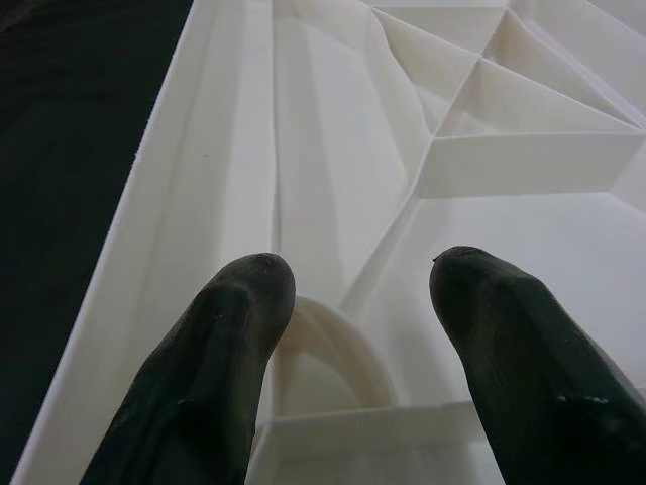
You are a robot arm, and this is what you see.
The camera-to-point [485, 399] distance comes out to 7.5 cm.
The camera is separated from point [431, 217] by 16.9 cm.
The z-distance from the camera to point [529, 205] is 18.3 cm.
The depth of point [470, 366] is 8.1 cm.
